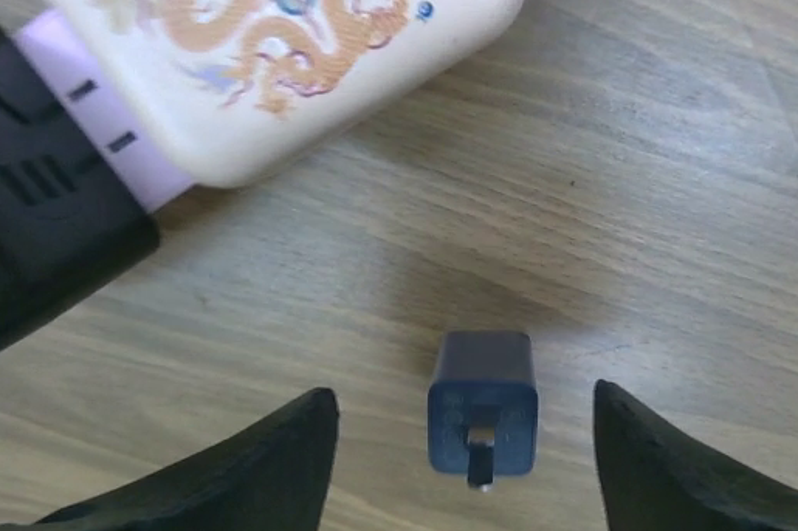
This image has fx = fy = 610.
Is less or more of the pink strip seen at (50, 44) found on the photo's left half than on its right half?
more
From the camera's view, which side of the black cube adapter seen at (484, 392) faces away from the pink strip seen at (50, 44), right or left, so a sideways reach there won't hit the pink strip seen at (50, 44)?
right
If this picture were rotated 90 degrees counterclockwise, which of the pink strip seen at (50, 44) or the black cube adapter seen at (484, 392) would be further left?
the pink strip
